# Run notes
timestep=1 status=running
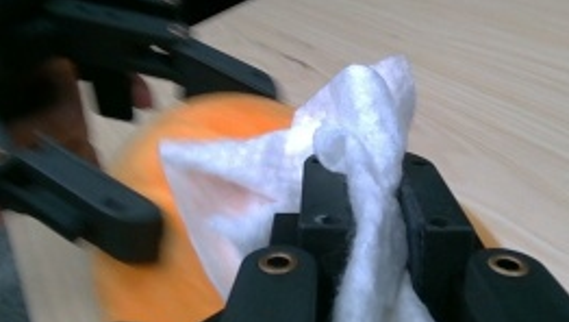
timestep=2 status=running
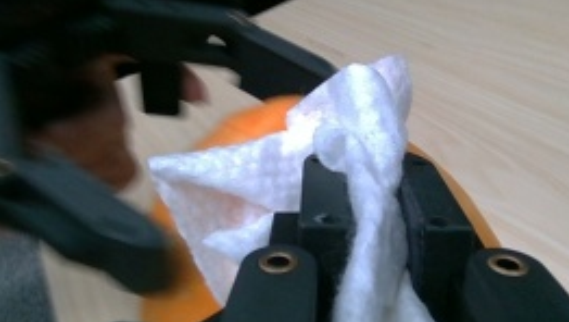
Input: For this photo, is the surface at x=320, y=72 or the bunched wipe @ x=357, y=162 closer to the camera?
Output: The bunched wipe @ x=357, y=162.
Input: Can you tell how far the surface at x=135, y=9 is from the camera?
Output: Approx. 6.3 inches.
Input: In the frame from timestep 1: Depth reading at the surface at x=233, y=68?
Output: Approx. 6.1 inches.
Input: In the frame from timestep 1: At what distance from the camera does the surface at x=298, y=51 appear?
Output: Approx. 17.5 inches.
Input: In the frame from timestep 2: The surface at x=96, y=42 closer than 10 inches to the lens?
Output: Yes.
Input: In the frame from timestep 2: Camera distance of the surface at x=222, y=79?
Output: Approx. 17.9 inches.
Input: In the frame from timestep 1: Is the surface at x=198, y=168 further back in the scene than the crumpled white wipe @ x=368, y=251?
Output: Yes.
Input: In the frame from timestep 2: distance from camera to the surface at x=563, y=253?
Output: Approx. 8.7 inches.
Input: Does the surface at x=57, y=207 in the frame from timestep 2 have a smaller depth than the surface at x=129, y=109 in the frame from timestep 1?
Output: Yes.
